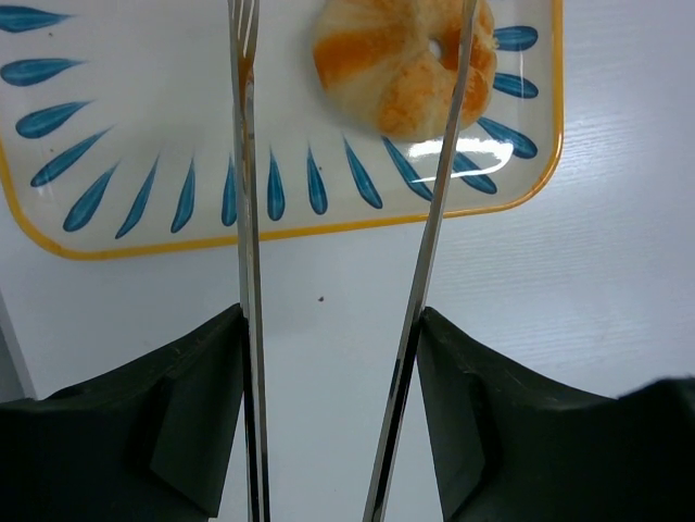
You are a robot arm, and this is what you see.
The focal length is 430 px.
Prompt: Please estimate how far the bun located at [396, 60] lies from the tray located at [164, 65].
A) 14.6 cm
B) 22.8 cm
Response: A) 14.6 cm

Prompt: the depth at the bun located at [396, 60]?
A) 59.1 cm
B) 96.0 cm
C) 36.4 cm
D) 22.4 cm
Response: D) 22.4 cm

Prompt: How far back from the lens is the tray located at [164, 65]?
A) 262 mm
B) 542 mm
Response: A) 262 mm

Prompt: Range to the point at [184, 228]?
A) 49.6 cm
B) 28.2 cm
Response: B) 28.2 cm

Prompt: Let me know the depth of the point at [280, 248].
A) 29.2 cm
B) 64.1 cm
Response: A) 29.2 cm

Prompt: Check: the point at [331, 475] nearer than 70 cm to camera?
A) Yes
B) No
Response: A) Yes

